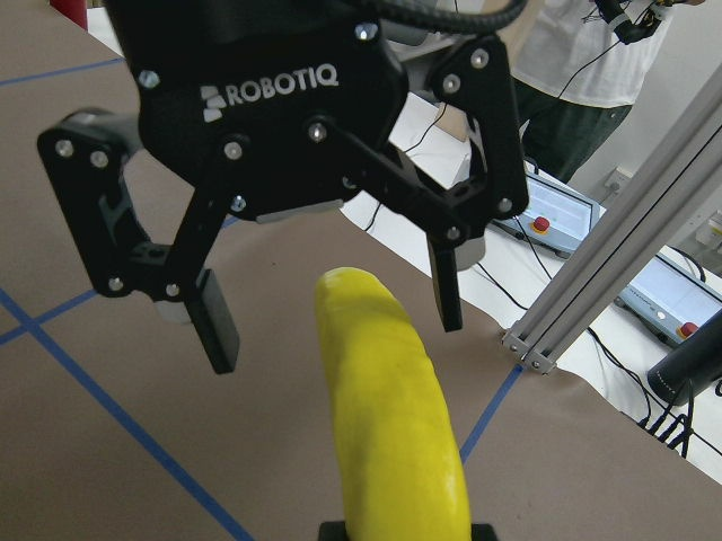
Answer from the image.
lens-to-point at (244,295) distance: 60 centimetres.
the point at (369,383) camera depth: 16 centimetres.
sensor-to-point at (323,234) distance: 71 centimetres.
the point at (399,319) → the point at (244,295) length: 42 centimetres.
